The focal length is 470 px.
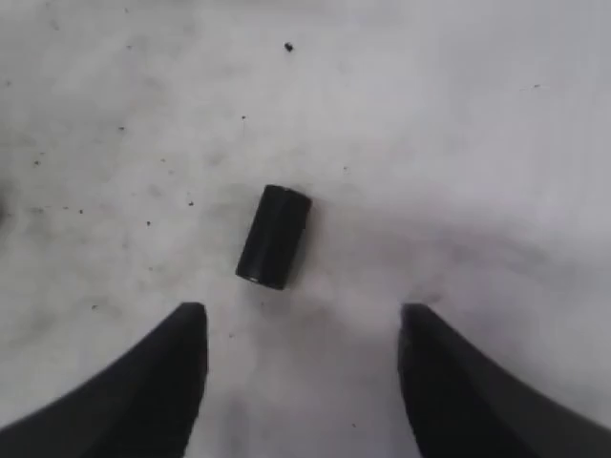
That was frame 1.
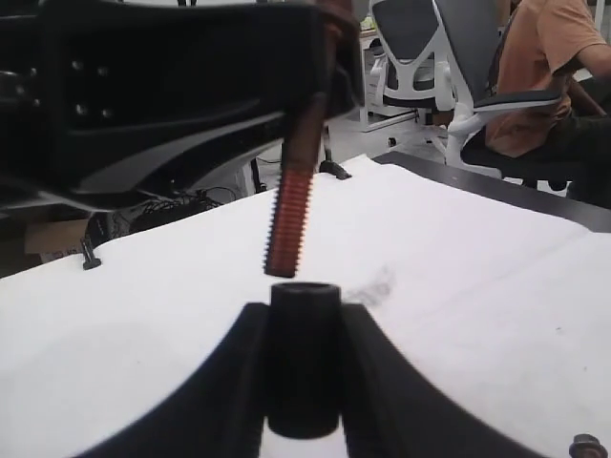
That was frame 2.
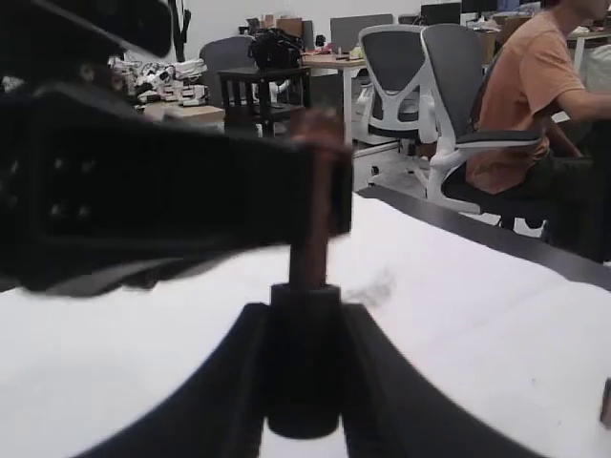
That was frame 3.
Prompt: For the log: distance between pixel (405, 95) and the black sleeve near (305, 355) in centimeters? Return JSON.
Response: {"estimate_cm": 272}

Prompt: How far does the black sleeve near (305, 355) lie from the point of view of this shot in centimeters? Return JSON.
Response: {"estimate_cm": 10}

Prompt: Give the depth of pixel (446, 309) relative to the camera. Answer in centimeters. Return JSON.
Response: {"estimate_cm": 50}

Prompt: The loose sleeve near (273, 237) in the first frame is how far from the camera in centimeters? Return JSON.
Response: {"estimate_cm": 16}

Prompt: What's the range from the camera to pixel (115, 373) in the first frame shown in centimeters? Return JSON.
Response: {"estimate_cm": 8}

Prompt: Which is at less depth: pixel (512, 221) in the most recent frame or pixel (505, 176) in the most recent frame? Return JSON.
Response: {"estimate": "pixel (505, 176) in the most recent frame"}

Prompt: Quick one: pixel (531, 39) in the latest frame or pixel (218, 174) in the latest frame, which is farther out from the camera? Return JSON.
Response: {"estimate": "pixel (531, 39) in the latest frame"}

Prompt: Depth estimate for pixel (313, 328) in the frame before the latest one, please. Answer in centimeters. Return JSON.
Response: {"estimate_cm": 10}

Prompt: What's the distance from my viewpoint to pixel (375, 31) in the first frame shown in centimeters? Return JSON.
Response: {"estimate_cm": 19}

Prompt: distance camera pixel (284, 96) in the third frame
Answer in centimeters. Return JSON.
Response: {"estimate_cm": 227}

